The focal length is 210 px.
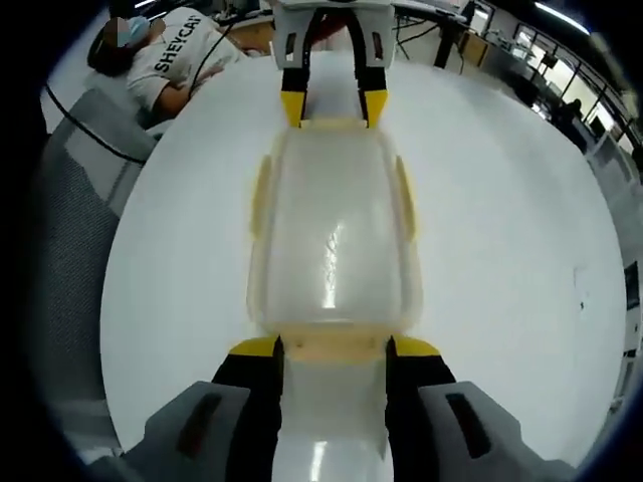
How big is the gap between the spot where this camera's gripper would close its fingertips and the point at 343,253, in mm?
51

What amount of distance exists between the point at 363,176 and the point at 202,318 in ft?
0.535

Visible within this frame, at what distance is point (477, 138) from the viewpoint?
198 millimetres

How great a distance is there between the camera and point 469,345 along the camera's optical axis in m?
0.117

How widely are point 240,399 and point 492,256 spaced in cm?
19.3

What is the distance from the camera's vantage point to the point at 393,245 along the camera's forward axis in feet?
0.467

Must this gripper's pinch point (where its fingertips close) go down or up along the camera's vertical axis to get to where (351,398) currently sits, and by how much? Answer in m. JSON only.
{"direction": "down", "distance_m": 0.040}

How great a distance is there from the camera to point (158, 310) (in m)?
0.125

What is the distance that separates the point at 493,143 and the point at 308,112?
0.242m

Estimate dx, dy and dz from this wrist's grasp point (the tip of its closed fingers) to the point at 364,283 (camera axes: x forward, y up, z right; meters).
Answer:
(0.006, 0.031, 0.011)

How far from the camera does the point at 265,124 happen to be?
0.195m

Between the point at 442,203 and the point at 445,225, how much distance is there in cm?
2.1

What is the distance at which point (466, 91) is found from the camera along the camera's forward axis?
0.839 ft

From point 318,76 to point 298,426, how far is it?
1.278 ft

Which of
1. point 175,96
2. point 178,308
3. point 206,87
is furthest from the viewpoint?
point 175,96

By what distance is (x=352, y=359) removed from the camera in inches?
4.58

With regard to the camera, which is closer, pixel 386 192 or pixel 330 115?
pixel 386 192

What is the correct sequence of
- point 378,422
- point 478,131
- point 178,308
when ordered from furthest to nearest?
point 478,131 → point 178,308 → point 378,422

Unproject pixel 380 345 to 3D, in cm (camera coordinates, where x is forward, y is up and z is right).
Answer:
(11.7, -6.2, 3.1)

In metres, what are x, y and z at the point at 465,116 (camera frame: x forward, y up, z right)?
(0.215, 0.181, 0.192)

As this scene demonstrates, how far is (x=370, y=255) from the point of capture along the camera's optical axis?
0.140m

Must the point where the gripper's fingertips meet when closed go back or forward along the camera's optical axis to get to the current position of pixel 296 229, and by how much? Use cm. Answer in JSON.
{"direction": "forward", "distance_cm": 1.9}

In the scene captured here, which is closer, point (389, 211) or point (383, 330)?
point (383, 330)

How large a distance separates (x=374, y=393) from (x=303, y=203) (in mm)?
140

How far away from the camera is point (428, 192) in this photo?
6.36 inches

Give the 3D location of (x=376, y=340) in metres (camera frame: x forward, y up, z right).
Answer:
(0.119, -0.059, 0.028)

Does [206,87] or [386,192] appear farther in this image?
[206,87]
